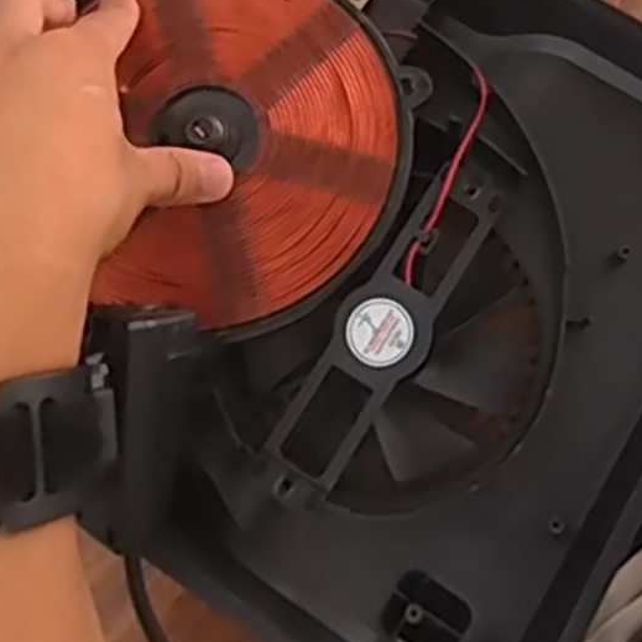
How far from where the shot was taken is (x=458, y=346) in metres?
0.38

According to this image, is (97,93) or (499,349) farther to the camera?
(499,349)

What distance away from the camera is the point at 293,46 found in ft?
1.23

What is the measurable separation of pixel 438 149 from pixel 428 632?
0.598ft

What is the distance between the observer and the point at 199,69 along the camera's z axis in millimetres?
380

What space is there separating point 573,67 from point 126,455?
0.24 meters

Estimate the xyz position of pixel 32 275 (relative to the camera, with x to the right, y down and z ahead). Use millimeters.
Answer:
(-73, -13, 255)

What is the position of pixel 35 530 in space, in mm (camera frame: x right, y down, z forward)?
(-69, 49, 255)

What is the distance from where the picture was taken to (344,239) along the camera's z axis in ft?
1.20

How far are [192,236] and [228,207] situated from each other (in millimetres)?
17

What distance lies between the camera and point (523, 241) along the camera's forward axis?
1.244ft

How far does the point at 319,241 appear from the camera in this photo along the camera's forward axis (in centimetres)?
36.5

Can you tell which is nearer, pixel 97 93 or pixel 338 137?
pixel 97 93

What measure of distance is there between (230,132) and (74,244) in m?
0.12

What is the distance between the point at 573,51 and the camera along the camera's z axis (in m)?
0.39

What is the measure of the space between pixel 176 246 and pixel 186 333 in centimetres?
7.2

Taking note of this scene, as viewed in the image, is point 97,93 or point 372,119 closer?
point 97,93

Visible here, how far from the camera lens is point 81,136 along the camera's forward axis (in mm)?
284

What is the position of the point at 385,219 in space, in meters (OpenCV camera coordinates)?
(0.025, -0.040, 0.368)

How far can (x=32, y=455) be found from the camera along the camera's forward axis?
0.822ft

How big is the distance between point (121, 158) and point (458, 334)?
153 mm
